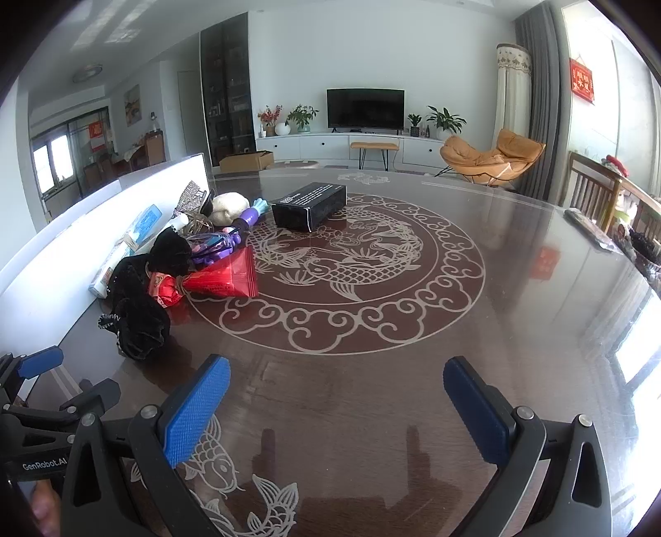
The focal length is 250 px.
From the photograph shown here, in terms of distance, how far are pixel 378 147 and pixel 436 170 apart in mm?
705

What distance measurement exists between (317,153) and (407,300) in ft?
9.61

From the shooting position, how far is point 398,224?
1.061 feet

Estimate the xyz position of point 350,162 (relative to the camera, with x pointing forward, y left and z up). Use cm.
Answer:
(265.3, -17.4, 138.1)

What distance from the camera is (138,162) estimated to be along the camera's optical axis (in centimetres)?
299.2

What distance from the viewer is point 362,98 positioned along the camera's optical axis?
7.505 ft

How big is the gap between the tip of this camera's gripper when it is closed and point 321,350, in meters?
0.04

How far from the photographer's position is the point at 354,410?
0.443ft

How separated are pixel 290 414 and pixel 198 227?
0.847 feet

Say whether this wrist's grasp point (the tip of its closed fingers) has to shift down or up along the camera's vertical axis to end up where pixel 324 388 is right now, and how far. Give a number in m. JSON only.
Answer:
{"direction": "down", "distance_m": 0.028}

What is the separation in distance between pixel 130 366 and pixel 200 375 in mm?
135

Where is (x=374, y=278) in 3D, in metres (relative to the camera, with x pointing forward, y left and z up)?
(0.232, -0.037, 0.005)

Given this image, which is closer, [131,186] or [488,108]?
[131,186]

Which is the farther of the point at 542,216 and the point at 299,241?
the point at 542,216

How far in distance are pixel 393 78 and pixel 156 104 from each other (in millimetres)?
3894

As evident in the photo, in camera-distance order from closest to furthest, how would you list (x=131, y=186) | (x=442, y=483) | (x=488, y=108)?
(x=442, y=483) → (x=131, y=186) → (x=488, y=108)

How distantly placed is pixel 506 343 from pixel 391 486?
0.451 feet

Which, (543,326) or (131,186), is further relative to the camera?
(131,186)

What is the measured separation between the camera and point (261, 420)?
12.9 centimetres

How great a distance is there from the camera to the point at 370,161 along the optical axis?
8.410ft

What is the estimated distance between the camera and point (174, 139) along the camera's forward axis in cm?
328.6

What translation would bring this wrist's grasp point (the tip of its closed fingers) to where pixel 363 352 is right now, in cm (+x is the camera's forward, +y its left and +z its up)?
(4.0, -1.8, -1.0)

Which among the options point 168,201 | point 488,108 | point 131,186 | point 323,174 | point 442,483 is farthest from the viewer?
point 488,108

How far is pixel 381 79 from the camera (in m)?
2.11

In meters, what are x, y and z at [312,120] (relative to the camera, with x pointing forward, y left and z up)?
(2.610, 0.263, 1.968)

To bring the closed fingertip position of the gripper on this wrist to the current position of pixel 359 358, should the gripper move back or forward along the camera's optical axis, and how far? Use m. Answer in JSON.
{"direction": "forward", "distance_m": 0.035}

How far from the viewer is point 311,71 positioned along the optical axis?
2221mm
